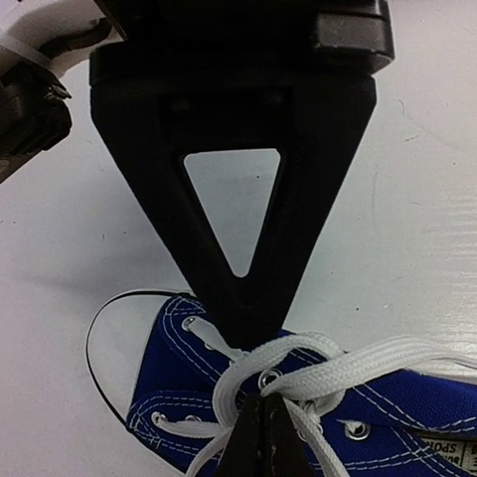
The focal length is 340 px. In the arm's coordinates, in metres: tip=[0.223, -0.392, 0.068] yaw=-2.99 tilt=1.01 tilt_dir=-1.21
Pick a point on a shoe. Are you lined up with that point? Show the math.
Shoe: at (370, 416)
Going straight down, the gripper lands at: (314, 406)
Gap right in the picture ≈ 0.029 m
Gap up in the picture ≈ -0.007 m
Picture right, in the arm's axes = (cos(yaw), sin(yaw)) = (cos(-2.99), sin(-2.99)) = (-0.989, -0.151)
Picture up, in the arm's axes = (-sin(yaw), cos(yaw)) = (0.151, -0.989)
Move = gap right · picture right + gap up · picture up = 0.029 · (-0.989, -0.151) + (-0.007) · (0.151, -0.989) = (-0.030, 0.003) m
New position = tip + move = (0.223, -0.392) + (-0.030, 0.003) = (0.193, -0.389) m
Distance to move = √((-0.030)² + 0.003²) = 0.030 m
Lined up (within 0.02 m)? 0.030 ≥ 0.02, so no
